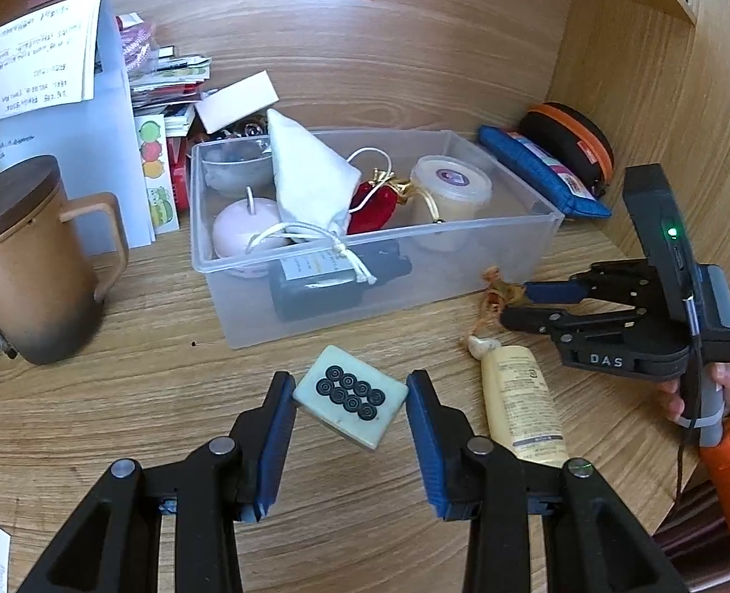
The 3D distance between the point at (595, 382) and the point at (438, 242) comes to 17 centimeters.
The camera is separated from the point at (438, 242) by 20 centimeters.
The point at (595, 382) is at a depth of 22 centimeters.
